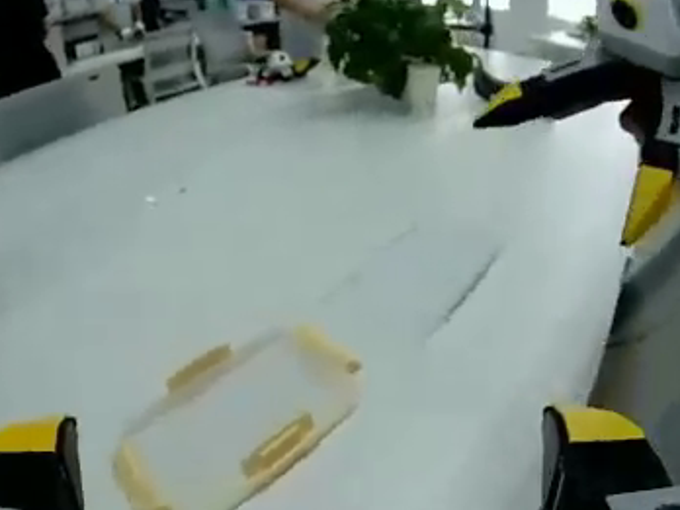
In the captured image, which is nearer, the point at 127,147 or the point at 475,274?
the point at 475,274

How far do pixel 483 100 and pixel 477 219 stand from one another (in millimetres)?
627

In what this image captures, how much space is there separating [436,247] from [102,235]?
0.441 m

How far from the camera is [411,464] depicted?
0.267m

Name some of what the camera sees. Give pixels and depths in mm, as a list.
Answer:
- yellow latches [280, 446]: 253 mm
- potted plant [397, 49]: 801 mm
- food container [239, 425]: 293 mm
- white table [262, 243]: 488 mm

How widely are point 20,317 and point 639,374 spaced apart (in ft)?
2.156

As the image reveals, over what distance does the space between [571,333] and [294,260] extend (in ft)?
1.002

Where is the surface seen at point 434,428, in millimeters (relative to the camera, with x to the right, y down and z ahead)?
(73, 132, 290)

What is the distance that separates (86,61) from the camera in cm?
265.6

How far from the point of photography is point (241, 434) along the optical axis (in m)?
0.286

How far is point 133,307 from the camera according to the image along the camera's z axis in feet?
1.297

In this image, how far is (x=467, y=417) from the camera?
0.296m

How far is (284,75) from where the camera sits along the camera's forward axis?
1.183m

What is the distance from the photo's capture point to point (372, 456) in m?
0.274

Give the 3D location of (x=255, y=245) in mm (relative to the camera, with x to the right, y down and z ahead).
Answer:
(-101, -11, 486)

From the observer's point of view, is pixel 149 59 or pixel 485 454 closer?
pixel 485 454

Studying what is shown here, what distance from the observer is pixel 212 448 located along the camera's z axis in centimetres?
27.5
